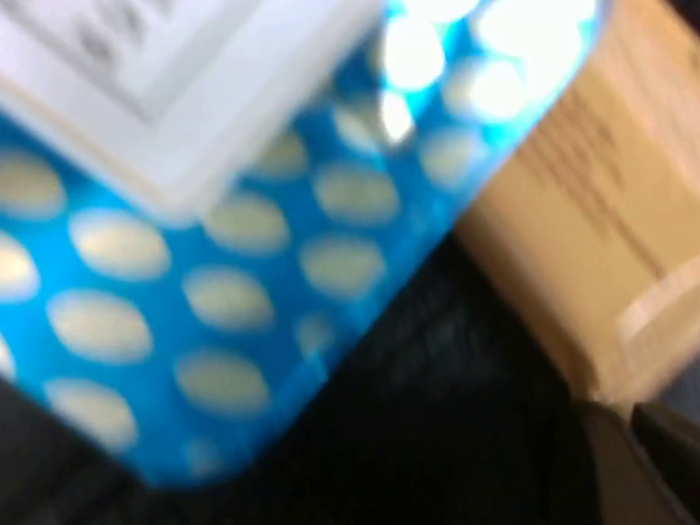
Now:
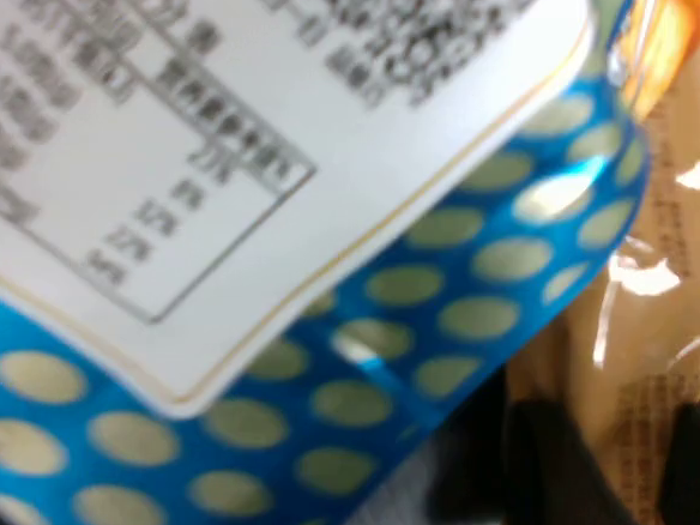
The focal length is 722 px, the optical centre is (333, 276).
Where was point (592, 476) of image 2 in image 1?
on the gripper
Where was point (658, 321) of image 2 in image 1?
out of view
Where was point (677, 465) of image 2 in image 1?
on the gripper
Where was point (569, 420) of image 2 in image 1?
on the gripper
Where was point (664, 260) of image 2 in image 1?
out of view
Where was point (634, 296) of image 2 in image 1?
out of view
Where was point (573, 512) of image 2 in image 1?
on the gripper
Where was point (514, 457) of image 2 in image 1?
on the gripper
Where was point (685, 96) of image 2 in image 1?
out of view
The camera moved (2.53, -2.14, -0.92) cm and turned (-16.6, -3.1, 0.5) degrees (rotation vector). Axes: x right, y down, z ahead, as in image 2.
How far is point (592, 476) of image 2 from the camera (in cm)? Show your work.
Same point in image 1: it moves with the camera, so can't triangulate
Depth by eye ~ 8.8 cm
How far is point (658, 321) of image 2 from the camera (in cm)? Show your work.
Same point in image 1: out of view, so can't triangulate
Depth by eye ~ 14.1 cm
